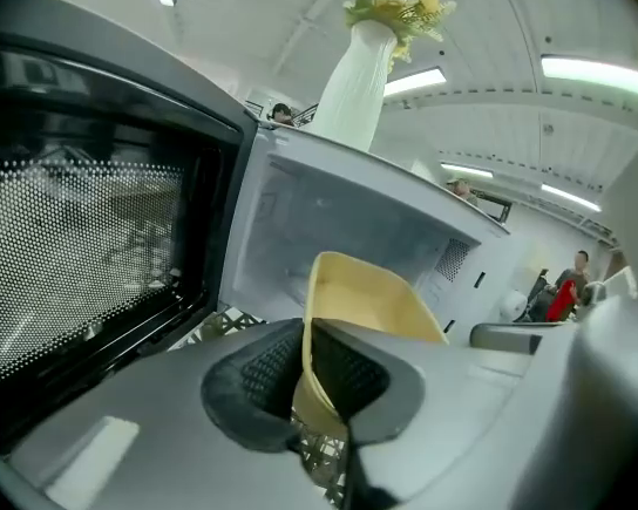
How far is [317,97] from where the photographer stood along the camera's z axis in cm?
284.1

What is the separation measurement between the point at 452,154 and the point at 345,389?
502.3 cm

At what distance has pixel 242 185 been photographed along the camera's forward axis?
0.531 ft

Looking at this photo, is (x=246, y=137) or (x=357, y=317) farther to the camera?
(x=357, y=317)

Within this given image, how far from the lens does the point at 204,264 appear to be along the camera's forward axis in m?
0.164

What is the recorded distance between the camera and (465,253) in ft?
0.672

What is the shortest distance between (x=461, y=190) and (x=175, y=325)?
8.053 feet

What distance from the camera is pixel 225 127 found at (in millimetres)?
104

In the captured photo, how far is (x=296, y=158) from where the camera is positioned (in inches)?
6.33

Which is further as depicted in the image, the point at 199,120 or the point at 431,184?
the point at 431,184

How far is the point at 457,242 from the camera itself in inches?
8.87

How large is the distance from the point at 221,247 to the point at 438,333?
23.2 centimetres

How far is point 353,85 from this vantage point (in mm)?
169

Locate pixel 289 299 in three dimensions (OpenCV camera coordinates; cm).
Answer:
(-4.1, 6.3, 24.3)

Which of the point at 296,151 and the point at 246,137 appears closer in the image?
the point at 246,137

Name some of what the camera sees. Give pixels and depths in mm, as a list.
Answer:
- container [365, 296]: 204 mm

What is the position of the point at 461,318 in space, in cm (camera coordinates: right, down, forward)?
(19.7, 9.1, 20.6)

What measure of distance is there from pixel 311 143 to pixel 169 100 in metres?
0.126
